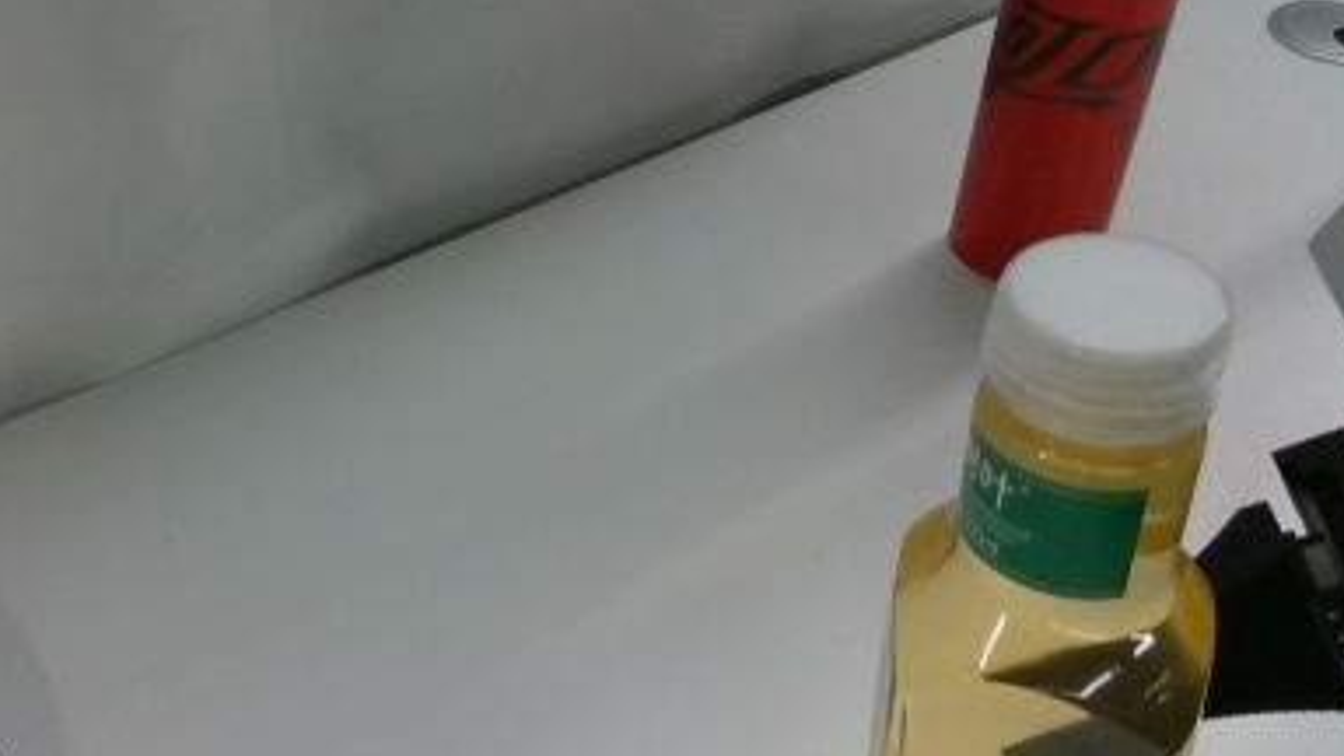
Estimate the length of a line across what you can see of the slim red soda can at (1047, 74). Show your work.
Physical span ≈ 5.1 cm
Edges: (992, 59), (1143, 102)
Span in the image = sqrt((1143 - 992)^2 + (102 - 59)^2) = 157 px
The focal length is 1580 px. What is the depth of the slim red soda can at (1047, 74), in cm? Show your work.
Distance = focal length * physical span / span in the image = 1580 * 5.1 / 157 = 51.3 cm
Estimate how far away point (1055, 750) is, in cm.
27.9
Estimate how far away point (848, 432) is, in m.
0.51
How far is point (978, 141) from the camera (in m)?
0.57
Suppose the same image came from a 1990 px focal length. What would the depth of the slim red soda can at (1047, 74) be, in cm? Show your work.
Distance = focal length * physical span / span in the image = 1990 * 5.1 / 157 = 64.6 cm
